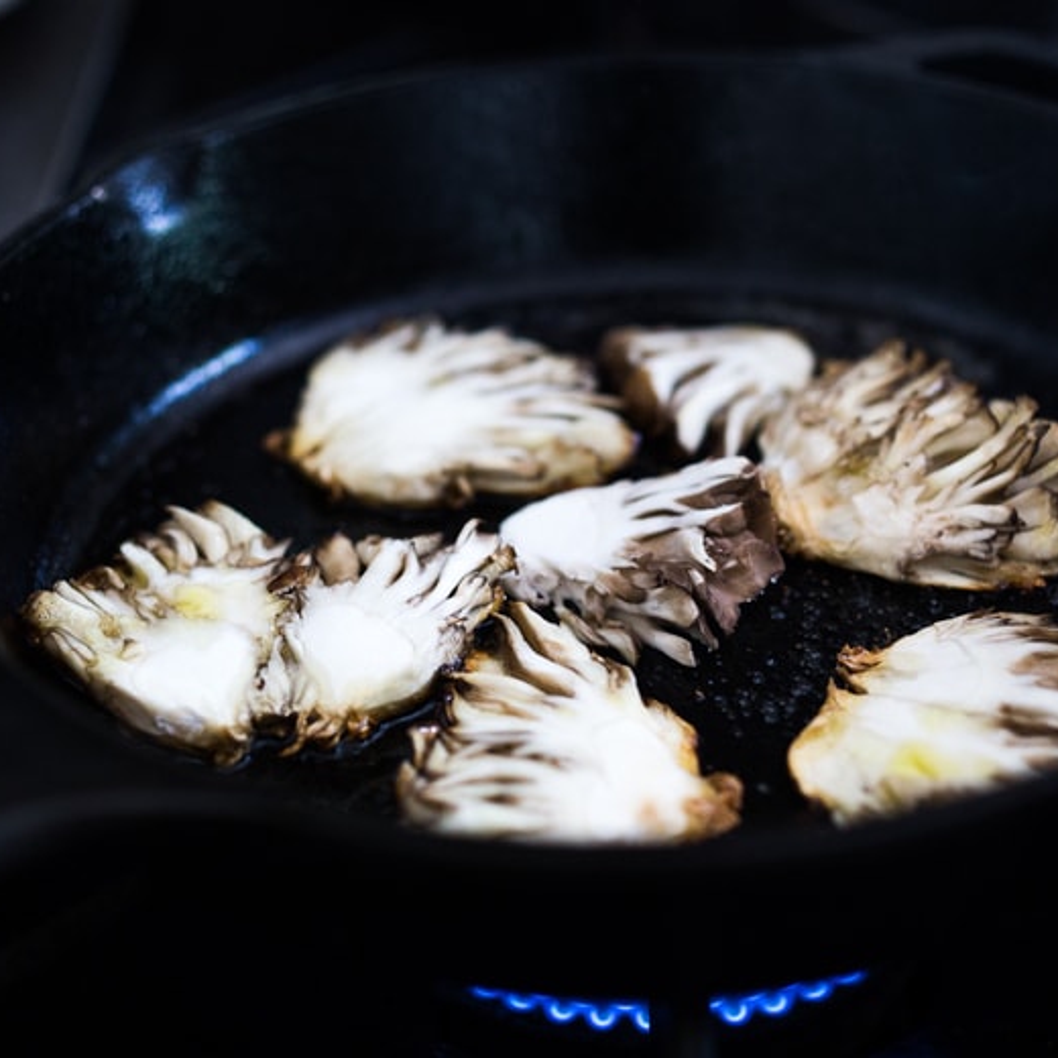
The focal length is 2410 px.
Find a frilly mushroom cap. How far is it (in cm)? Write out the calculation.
Position in the image: (452, 418)
Edges: (269, 434), (635, 434)
Span in the image = 635 - 269 = 366 px
Physical span ≈ 8.5 cm
Distance from the camera = focal length × physical span / span in the image = 2410 × 8.5 / 366 = 56.0 cm
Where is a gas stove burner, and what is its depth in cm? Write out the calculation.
Position in the image: (639, 1008)
Edges: (473, 995), (867, 975)
Span in the image = √((867 - 473)² + (995 - 975)²) = 395 px
Physical span ≈ 7.8 cm
Distance from the camera = focal length × physical span / span in the image = 2410 × 7.8 / 395 = 47.6 cm
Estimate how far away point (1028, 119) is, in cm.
58.7
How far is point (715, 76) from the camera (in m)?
0.613
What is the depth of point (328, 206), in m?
0.614
